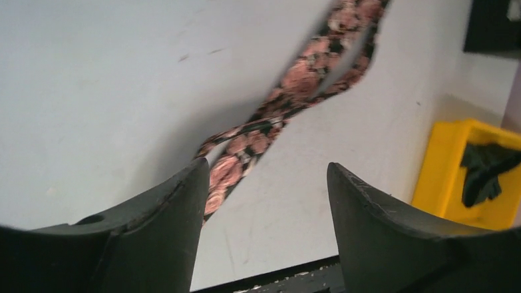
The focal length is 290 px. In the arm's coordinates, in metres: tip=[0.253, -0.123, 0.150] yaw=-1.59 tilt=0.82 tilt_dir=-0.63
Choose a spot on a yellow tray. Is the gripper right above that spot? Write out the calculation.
Yellow tray: at (436, 199)
Where the gripper would land: (188, 121)
Error right in the picture ~ 0.396 m
Error up in the picture ~ -0.170 m
Picture right, in the arm's axes = (cos(yaw), sin(yaw)) = (cos(-1.59), sin(-1.59)) = (-0.019, -1.000)
Picture up, in the arm's axes = (-sin(yaw), cos(yaw)) = (1.000, -0.019)
Move = error right * picture right + error up * picture up = 0.396 * (-0.019, -1.000) + (-0.170) * (1.000, -0.019) = (-0.178, -0.393) m
Target = tip + move = (0.253, -0.123) + (-0.178, -0.393) = (0.075, -0.516) m
Distance to move = sqrt((-0.178)**2 + (-0.393)**2) = 0.431 m
Lined up (within 0.02 m)? 0.431 >= 0.02, so no
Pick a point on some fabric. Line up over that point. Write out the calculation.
Fabric: at (354, 16)
Where the gripper would land: (188, 121)
Error right in the picture ~ 0.210 m
Error up in the picture ~ 0.108 m
Picture right, in the arm's axes = (cos(yaw), sin(yaw)) = (cos(-1.59), sin(-1.59)) = (-0.019, -1.000)
Picture up, in the arm's axes = (-sin(yaw), cos(yaw)) = (1.000, -0.019)
Move = error right * picture right + error up * picture up = 0.210 * (-0.019, -1.000) + 0.108 * (1.000, -0.019) = (0.104, -0.212) m
Target = tip + move = (0.253, -0.123) + (0.104, -0.212) = (0.357, -0.335) m
Distance to move = sqrt(0.104**2 + (-0.212)**2) = 0.236 m
Lined up before moving (within 0.02 m)? 0.236 >= 0.02, so no
